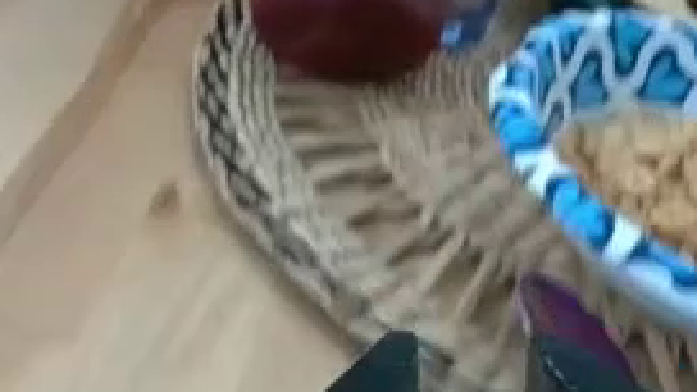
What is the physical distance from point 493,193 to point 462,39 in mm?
103

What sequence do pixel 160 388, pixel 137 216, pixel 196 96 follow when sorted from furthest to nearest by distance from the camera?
pixel 196 96 > pixel 137 216 > pixel 160 388

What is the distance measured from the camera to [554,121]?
0.301 meters

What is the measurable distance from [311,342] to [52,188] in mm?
98

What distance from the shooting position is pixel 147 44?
339 mm

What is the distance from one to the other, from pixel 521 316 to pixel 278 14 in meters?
0.146

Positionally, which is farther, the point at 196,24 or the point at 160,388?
the point at 196,24

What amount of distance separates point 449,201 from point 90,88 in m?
0.137

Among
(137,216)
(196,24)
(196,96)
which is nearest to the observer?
(137,216)

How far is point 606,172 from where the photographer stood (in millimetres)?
279

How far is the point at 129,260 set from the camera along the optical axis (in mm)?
248

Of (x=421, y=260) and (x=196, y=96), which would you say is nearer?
(x=421, y=260)

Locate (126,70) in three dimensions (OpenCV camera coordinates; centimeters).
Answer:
(-8.4, -4.7, 32.2)

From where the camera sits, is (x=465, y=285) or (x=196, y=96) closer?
(x=465, y=285)

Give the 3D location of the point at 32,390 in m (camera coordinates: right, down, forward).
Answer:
(-0.078, 0.048, 0.208)

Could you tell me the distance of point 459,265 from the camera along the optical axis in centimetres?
26.6

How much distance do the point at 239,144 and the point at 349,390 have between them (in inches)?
8.10

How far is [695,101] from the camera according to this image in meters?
0.330

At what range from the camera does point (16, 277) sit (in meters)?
0.235

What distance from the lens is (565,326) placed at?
0.241m

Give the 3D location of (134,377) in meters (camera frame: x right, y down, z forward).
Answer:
(-0.055, 0.047, 0.216)

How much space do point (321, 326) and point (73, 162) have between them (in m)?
0.102

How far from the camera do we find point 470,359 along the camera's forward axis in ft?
0.758
